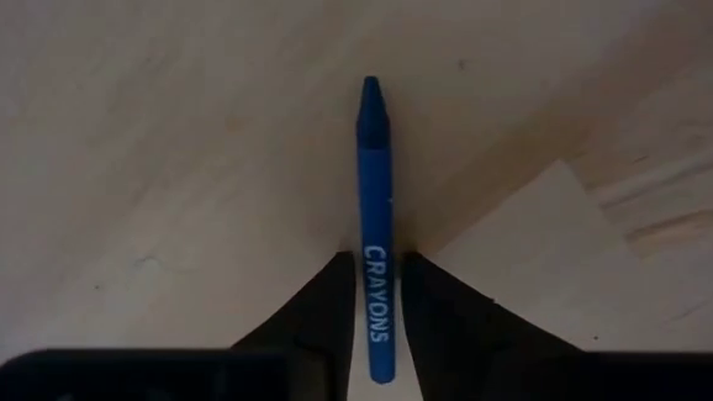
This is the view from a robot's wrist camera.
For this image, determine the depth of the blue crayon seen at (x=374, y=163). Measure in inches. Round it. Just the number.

3

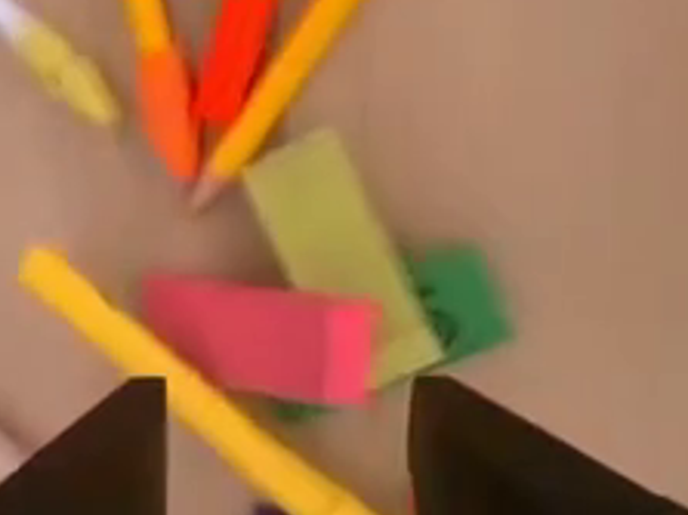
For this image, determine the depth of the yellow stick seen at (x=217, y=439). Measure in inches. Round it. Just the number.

8

